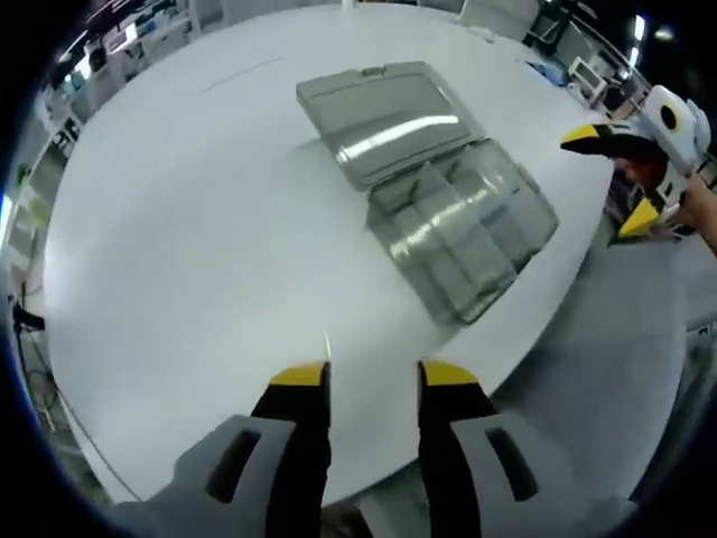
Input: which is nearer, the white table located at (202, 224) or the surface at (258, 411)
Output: surface at (258, 411)
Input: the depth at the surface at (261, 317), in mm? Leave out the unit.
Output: 173
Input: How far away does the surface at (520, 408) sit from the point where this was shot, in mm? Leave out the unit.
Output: 161
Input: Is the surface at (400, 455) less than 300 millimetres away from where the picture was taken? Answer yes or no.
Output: yes
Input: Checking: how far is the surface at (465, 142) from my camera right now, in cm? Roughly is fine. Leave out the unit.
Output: 21
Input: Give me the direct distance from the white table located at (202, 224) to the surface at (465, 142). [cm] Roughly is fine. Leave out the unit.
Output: 27
